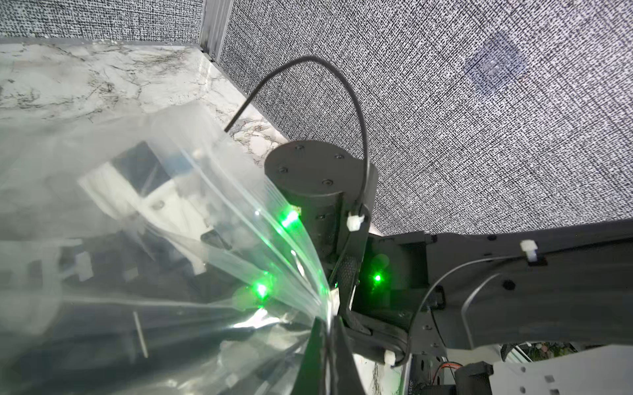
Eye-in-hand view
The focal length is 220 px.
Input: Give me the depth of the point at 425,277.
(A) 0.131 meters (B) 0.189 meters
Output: (A) 0.131 meters
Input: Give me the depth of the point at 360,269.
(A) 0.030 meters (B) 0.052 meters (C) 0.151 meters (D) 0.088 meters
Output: (C) 0.151 meters
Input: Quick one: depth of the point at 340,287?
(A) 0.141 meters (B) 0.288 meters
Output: (A) 0.141 meters
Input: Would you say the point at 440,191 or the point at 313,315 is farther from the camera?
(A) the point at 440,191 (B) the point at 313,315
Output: (A) the point at 440,191
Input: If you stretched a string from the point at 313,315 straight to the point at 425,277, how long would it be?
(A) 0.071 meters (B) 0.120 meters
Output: (A) 0.071 meters
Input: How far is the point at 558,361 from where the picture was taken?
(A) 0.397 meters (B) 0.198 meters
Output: (B) 0.198 meters
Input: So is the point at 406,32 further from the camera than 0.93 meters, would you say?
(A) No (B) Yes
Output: (A) No
